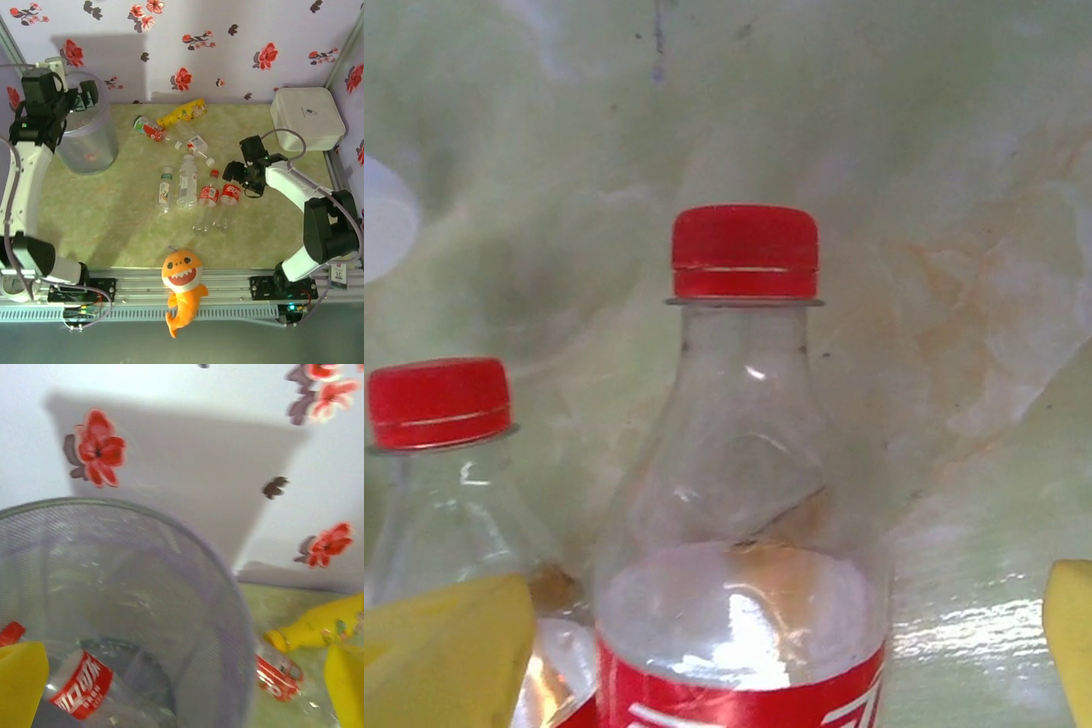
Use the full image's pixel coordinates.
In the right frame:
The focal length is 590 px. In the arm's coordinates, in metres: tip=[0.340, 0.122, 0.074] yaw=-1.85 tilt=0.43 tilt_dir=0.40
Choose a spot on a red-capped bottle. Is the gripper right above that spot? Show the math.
Red-capped bottle: at (743, 501)
Going straight down, the gripper lands at: (852, 483)
Offset right in the image ≈ -0.029 m
Offset up in the image ≈ -0.007 m
Image right, in the arm's axes = (cos(yaw), sin(yaw)) = (cos(-1.85), sin(-1.85)) = (-0.276, -0.961)
Image up, in the arm's axes = (-sin(yaw), cos(yaw)) = (0.961, -0.276)
Move = offset right · image right + offset up · image up = -0.029 · (-0.276, -0.961) + (-0.007) · (0.961, -0.276) = (0.001, 0.030) m
New position = tip + move = (0.340, 0.122) + (0.001, 0.030) = (0.341, 0.152) m
Length of the move = √(0.001² + 0.030²) = 0.030 m
Lined up (within 0.02 m)? 0.030 ≥ 0.02, so no
